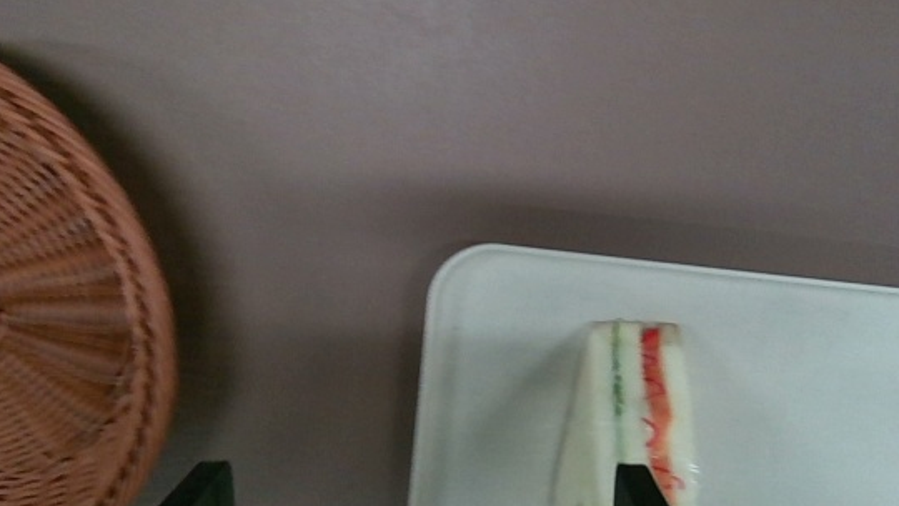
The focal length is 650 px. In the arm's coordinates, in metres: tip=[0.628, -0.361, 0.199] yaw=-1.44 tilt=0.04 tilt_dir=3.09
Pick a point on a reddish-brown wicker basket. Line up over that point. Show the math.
Reddish-brown wicker basket: pixel (57, 318)
Spot straight below the gripper: (455, 288)
Offset right in the image ≈ -0.213 m
Offset up in the image ≈ -0.011 m
Image right, in the arm's axes = (cos(yaw), sin(yaw)) = (cos(-1.44), sin(-1.44)) = (0.130, -0.991)
Image up, in the arm's axes = (-sin(yaw), cos(yaw)) = (0.991, 0.130)
Move = offset right · image right + offset up · image up = -0.213 · (0.130, -0.991) + (-0.011) · (0.991, 0.130) = (-0.039, 0.210) m
Goal = tip + move = (0.628, -0.361) + (-0.039, 0.210) = (0.589, -0.151) m
Distance to move = √((-0.039)² + 0.210²) = 0.214 m
Lined up already (within 0.02 m)? 0.214 ≥ 0.02, so no
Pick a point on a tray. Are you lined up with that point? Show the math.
Tray: pixel (848, 401)
Spot straight below the gripper: (455, 288)
Offset right in the image ≈ 0.225 m
Offset up in the image ≈ -0.070 m
Image right, in the arm's axes = (cos(yaw), sin(yaw)) = (cos(-1.44), sin(-1.44)) = (0.130, -0.991)
Image up, in the arm's axes = (-sin(yaw), cos(yaw)) = (0.991, 0.130)
Move = offset right · image right + offset up · image up = 0.225 · (0.130, -0.991) + (-0.070) · (0.991, 0.130) = (-0.040, -0.232) m
Goal = tip + move = (0.628, -0.361) + (-0.040, -0.232) = (0.588, -0.593) m
Distance to move = √((-0.040)² + (-0.232)²) = 0.235 m
Lined up (within 0.02 m)? 0.235 ≥ 0.02, so no
